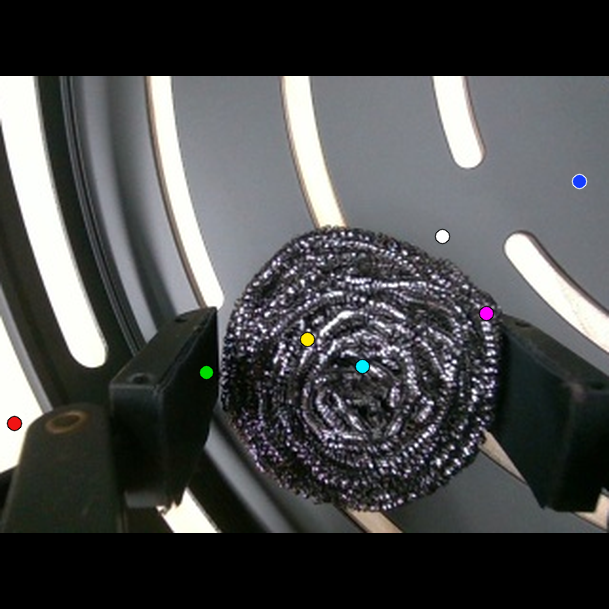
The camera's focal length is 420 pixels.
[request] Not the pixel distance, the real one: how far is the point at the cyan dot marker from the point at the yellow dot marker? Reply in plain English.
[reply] From the point at the cyan dot marker to the point at the yellow dot marker it is 10 millimeters.
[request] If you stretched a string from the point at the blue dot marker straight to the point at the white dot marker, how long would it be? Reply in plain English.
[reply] The vector from the point at the blue dot marker to the point at the white dot marker has a length of 36 millimeters.
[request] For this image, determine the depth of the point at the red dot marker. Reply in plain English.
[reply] The point at the red dot marker appears at a camera distance of 137 millimeters.
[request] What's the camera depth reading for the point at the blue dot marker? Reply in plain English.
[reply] From the lens, the point at the blue dot marker is about 104 millimeters away.
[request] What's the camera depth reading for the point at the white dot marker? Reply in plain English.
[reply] The point at the white dot marker appears at a camera distance of 111 millimeters.
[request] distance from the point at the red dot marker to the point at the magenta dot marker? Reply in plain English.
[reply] The vector from the point at the red dot marker to the point at the magenta dot marker has a length of 149 millimeters.
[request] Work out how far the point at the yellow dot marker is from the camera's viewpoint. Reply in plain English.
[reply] The point at the yellow dot marker is at a depth of 69 millimeters.
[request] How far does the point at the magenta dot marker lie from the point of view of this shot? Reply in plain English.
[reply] The picture puts the point at the magenta dot marker at a depth of 72 millimeters.
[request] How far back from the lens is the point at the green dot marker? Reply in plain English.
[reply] The z-distance from the camera to the point at the green dot marker is 81 millimeters.
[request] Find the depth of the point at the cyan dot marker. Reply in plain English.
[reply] The point at the cyan dot marker appears at a camera distance of 67 millimeters.
